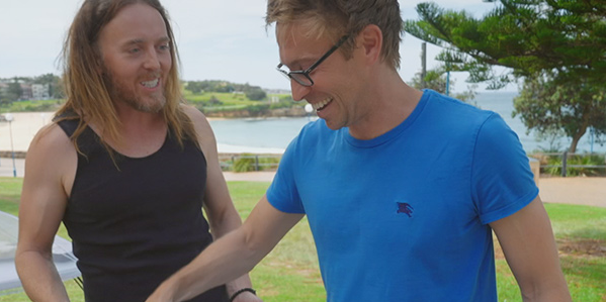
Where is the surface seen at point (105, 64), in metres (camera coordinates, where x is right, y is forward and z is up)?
(-0.51, 1.63, 0.22)

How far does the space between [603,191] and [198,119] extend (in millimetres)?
14263

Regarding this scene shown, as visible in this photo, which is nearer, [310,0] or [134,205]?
[310,0]

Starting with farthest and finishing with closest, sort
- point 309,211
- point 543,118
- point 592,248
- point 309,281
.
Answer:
point 543,118 > point 592,248 > point 309,281 > point 309,211

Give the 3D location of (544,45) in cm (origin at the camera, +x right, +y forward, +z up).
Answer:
(232, 626, 101)

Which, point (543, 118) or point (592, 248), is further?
point (543, 118)

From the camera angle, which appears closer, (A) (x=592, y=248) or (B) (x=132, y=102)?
(B) (x=132, y=102)

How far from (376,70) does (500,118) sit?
0.73 feet

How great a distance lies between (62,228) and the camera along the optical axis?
8.72 metres

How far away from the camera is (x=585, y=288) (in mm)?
5577

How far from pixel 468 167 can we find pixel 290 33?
14.6 inches

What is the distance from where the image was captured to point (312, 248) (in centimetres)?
763

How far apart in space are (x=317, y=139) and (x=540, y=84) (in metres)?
20.4

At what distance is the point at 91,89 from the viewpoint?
1.61 m

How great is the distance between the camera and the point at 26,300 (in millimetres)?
5766

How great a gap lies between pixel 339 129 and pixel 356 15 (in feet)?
0.80

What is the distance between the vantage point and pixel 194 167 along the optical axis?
1694mm

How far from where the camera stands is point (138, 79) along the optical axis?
1.62m

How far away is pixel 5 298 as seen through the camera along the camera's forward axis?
19.4 ft

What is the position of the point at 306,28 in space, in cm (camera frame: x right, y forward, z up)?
(0, 108, 20)

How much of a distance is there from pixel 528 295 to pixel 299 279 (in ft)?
17.4

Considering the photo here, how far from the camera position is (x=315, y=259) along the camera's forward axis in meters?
7.20

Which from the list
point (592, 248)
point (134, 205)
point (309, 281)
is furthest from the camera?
point (592, 248)
